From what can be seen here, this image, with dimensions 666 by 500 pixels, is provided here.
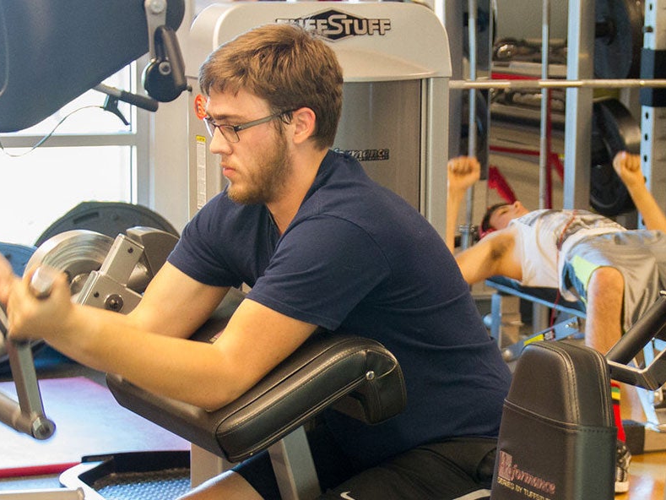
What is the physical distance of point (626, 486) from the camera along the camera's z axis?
3320 mm

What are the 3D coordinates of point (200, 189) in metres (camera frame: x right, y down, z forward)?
(-0.27, -0.13, 2.98)

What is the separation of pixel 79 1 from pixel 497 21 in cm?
253

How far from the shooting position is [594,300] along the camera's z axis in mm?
3592

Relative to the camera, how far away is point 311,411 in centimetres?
179

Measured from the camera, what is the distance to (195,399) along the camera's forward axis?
1.84 meters

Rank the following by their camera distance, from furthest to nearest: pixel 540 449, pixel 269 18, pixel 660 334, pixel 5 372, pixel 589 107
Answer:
pixel 5 372 → pixel 589 107 → pixel 269 18 → pixel 660 334 → pixel 540 449

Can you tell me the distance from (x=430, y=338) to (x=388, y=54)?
1130mm

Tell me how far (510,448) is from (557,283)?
2565 millimetres

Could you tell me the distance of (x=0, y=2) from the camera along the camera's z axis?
2573mm

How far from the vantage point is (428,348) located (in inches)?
79.8

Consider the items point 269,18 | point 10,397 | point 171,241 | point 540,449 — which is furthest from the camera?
point 269,18

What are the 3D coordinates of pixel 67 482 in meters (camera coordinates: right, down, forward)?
(-0.61, 0.54, 3.39)

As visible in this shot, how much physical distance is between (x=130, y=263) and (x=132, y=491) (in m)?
1.38

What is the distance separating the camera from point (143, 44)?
2.79 metres

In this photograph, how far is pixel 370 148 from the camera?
10.3 feet

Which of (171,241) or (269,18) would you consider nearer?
(171,241)

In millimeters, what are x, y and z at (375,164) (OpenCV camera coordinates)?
(95, -191, 3159)

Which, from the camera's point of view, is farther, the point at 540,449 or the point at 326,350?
the point at 326,350

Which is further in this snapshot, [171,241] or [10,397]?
[171,241]

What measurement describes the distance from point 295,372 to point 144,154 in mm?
3949

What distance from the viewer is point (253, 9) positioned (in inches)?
113

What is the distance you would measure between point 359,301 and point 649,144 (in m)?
2.43
